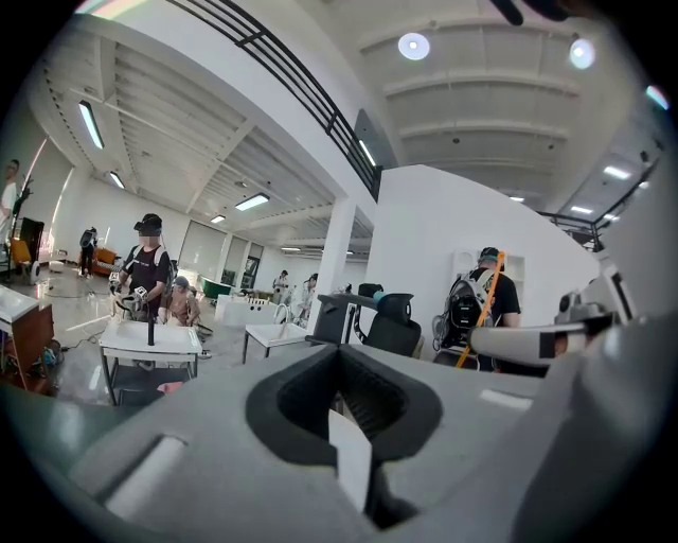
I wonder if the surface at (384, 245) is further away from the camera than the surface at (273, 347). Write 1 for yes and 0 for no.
1
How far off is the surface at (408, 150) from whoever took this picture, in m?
4.67 m or so.
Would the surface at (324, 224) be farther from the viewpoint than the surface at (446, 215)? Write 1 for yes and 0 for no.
1
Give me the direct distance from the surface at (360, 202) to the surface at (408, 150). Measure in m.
~4.45 m
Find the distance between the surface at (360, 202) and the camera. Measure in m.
Roughly 2.39 m.
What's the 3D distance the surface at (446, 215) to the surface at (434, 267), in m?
approx 0.90 m
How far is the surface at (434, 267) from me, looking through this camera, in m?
2.16 m, roughly.
